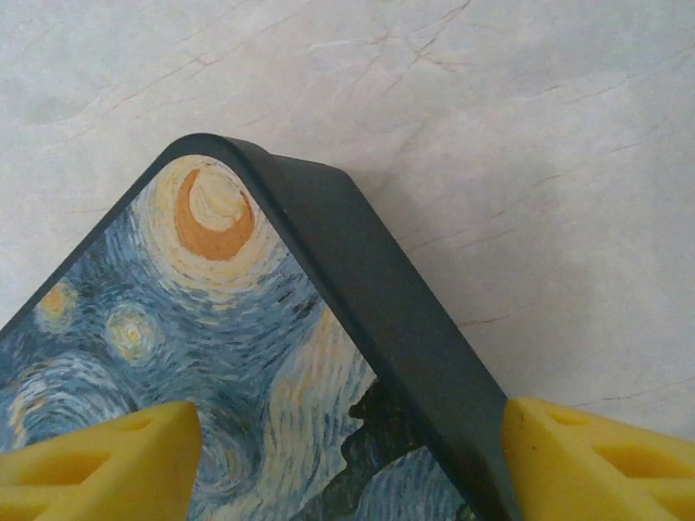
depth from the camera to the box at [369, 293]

Around 3.9 inches.

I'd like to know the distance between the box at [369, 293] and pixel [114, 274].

Around 2.5 inches.

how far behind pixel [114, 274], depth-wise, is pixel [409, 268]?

Around 1.6 inches.

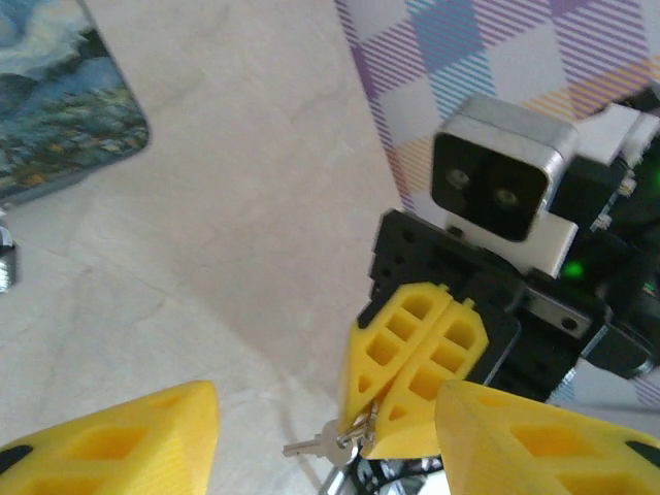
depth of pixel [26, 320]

Around 8.7 inches.

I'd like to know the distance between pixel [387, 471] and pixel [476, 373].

Around 14.9 inches.

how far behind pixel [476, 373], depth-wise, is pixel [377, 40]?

Around 20.0 inches.

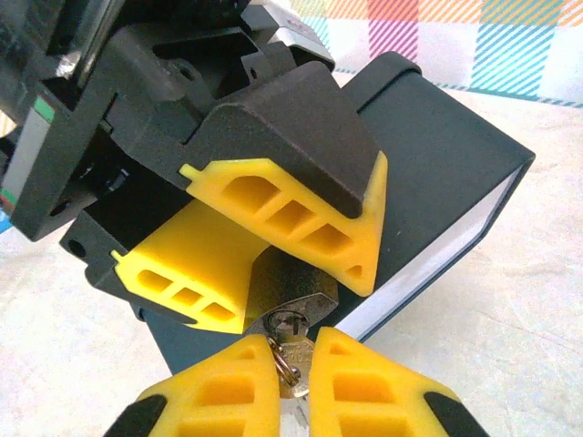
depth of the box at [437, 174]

Around 5.1 inches.

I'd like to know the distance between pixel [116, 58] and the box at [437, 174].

Around 4.3 inches.

